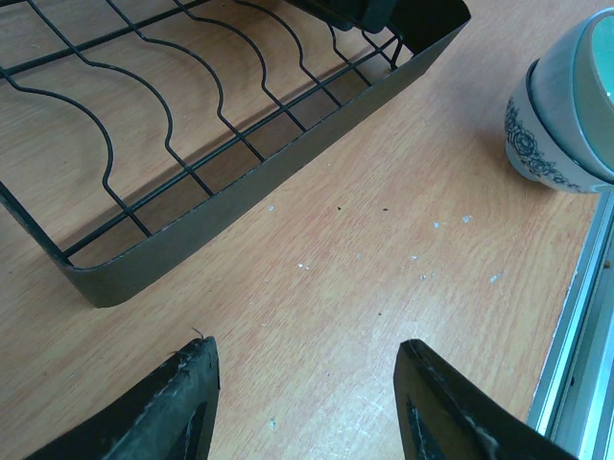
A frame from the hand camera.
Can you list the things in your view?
I can see a black wire rack and stacked bowls on a wood-grain surface, a metal rail along its edge, and my two black gripper fingers.
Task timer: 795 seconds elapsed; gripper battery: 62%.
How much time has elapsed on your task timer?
795 seconds.
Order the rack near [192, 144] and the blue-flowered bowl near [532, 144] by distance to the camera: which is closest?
the rack
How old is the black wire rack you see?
Can't tell from the photo.
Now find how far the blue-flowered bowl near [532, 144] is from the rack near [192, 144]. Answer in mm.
about 234 mm
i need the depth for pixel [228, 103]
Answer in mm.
about 240 mm
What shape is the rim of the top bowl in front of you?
Round.
